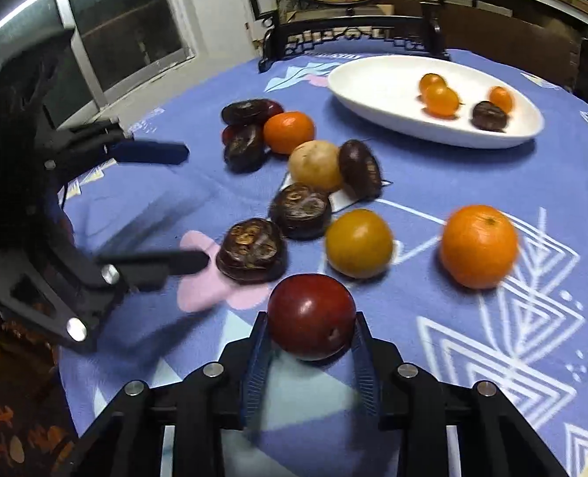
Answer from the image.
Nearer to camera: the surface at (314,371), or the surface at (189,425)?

the surface at (189,425)

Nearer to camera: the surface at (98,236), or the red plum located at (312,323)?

the red plum located at (312,323)

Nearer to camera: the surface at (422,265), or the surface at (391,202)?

the surface at (422,265)

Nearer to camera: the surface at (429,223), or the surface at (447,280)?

the surface at (447,280)

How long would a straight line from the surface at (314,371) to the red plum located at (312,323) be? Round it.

approx. 4 centimeters

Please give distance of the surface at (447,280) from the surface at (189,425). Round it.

approx. 14 centimeters

